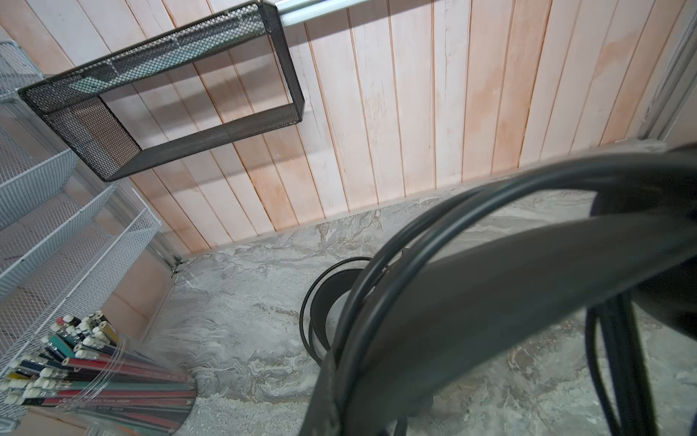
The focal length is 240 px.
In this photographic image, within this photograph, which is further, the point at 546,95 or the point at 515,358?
the point at 546,95

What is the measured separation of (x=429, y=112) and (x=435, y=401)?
479 mm

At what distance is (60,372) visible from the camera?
0.245 meters

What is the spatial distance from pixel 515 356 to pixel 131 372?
47.5 cm

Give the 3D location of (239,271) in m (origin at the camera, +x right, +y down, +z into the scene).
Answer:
(-0.228, 0.098, 0.545)

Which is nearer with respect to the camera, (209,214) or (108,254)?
(108,254)

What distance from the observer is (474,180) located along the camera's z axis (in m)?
0.598

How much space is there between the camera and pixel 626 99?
528 mm

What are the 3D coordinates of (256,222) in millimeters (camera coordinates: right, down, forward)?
(-220, -4, 632)

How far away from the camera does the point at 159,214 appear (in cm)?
59.6

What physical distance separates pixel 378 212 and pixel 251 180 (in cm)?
30.5

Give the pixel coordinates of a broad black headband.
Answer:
(490, 302)

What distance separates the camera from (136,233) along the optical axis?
444 mm

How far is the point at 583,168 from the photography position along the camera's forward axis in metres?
0.063

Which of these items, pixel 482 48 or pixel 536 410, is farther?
pixel 482 48

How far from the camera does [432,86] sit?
486 mm

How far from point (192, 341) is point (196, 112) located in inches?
15.97

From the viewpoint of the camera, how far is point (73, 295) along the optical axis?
32.5cm
